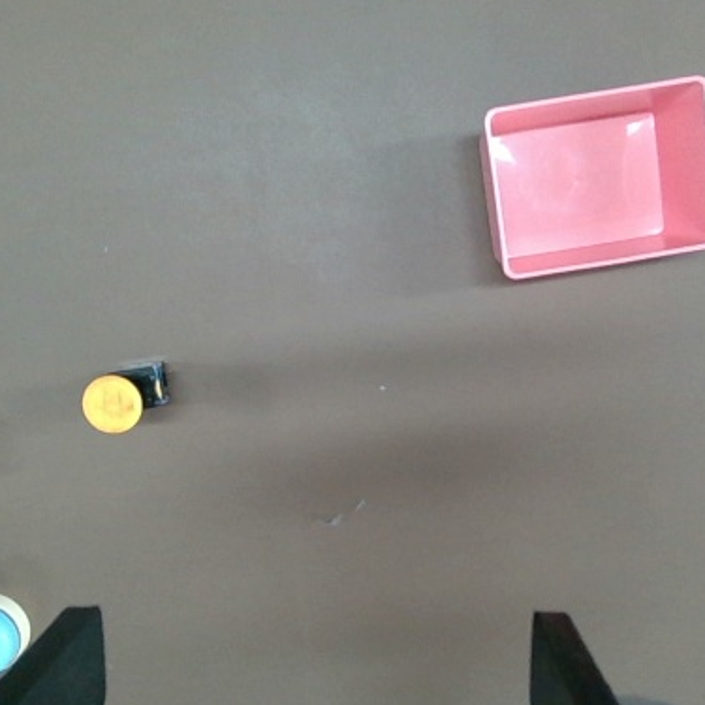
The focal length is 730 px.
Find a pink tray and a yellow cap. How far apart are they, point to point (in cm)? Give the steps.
Pink tray: at (600, 179), depth ≈ 53.1 cm
Yellow cap: at (111, 401), depth ≈ 47.4 cm
Difference across the image ≈ 37.3 cm
Depth difference = 53.1 - 47.4 = 5.7 cm
Straight-line distance = sqrt(difference across the image^2 + depth difference^2) = sqrt(37.3^2 + 5.7^2) = 37.7 cm
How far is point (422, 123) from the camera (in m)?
0.52
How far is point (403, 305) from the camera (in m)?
0.55
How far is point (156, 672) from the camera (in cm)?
59.6
